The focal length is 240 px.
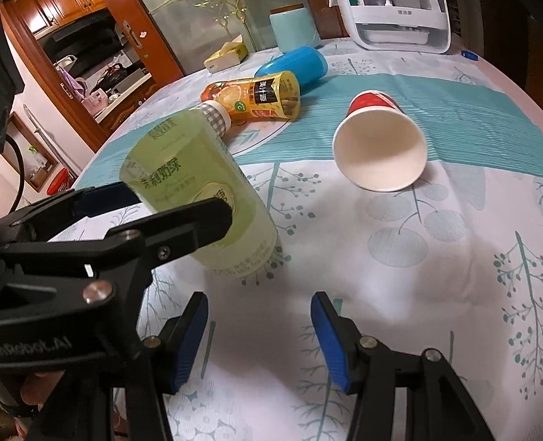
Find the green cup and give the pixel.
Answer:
(199, 195)

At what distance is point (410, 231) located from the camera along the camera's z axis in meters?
0.147

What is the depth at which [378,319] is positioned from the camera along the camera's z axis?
121 mm

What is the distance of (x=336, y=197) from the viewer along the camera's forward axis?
0.604 ft

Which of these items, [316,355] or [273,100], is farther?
[273,100]

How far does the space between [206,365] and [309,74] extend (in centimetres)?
37.6

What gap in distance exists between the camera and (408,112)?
0.226 meters

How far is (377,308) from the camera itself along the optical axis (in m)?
0.125

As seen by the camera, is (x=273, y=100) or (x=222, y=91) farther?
(x=222, y=91)

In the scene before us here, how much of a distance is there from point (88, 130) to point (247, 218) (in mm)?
1495

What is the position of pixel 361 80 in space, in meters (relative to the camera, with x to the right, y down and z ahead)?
(0.144, -0.224, 0.304)

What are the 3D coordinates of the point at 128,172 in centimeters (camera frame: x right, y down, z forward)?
(-6.9, -2.5, 9.7)

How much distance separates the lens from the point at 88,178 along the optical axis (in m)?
0.443

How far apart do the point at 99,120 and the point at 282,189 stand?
1551mm

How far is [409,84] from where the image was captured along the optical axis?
10.49 inches

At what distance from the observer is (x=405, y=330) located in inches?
4.38

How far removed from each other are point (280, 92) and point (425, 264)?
0.222 m

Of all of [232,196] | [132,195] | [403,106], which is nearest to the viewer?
[232,196]
